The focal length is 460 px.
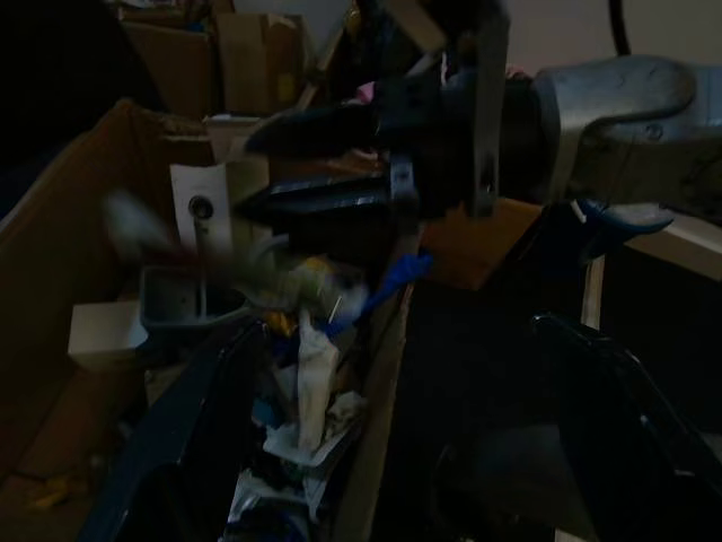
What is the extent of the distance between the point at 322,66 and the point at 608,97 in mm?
760

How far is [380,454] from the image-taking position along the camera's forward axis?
31.2 centimetres

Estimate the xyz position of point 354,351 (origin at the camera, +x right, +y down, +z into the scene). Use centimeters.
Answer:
(-0.9, 7.5, 42.4)

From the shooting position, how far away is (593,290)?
1123mm

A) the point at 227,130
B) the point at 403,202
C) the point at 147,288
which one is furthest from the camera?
the point at 227,130

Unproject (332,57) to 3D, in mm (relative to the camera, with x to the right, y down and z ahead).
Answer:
(-63, -415, 895)

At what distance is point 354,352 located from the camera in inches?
16.71

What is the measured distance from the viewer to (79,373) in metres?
0.422

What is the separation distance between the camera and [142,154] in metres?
0.433

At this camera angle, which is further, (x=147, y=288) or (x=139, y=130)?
(x=139, y=130)

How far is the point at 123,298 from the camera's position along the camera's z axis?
45.0 centimetres

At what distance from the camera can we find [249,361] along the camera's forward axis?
93 millimetres

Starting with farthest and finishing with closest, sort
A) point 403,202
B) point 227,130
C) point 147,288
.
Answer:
point 227,130, point 147,288, point 403,202

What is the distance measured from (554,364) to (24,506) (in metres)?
0.436

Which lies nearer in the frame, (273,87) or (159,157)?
(159,157)

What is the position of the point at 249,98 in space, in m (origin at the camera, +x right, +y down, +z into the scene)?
(-0.247, -0.370, 0.993)

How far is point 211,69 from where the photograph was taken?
97.2 centimetres

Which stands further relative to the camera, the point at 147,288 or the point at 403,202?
the point at 147,288

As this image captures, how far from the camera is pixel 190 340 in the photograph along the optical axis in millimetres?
360

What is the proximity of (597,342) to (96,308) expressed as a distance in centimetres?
41.1

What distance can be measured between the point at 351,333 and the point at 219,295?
0.127 m

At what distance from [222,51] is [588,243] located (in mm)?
848

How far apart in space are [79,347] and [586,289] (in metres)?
1.069
